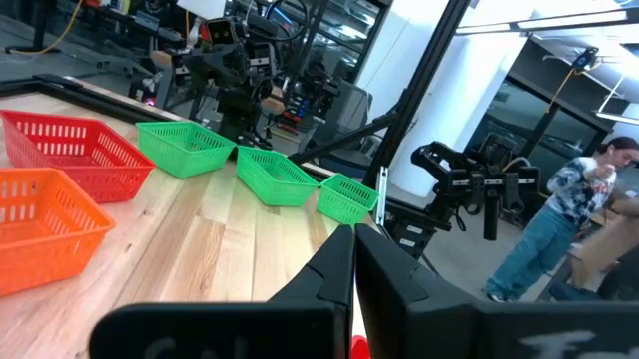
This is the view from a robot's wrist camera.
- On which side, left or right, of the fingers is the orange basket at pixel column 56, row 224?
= left
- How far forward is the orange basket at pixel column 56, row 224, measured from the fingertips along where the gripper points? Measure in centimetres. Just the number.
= 18.3
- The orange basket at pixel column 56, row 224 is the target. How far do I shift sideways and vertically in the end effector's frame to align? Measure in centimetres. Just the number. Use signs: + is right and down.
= -27.1, 9.0
